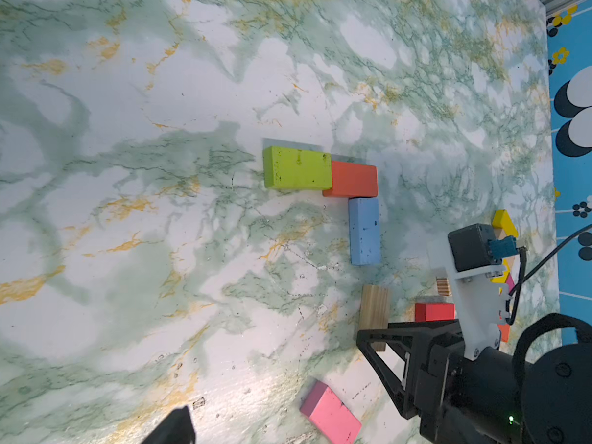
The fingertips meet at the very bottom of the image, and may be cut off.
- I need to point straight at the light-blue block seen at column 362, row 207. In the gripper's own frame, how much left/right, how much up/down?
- Right by 5.3 cm, then down by 2.9 cm.
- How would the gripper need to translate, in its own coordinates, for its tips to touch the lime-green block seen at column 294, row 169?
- Left by 1.1 cm, then up by 1.5 cm, then forward by 20.2 cm.
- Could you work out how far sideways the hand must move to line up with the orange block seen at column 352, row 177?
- Right by 4.3 cm.
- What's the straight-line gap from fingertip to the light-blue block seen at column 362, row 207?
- 24.2 cm.
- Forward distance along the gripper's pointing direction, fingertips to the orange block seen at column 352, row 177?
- 23.8 cm.
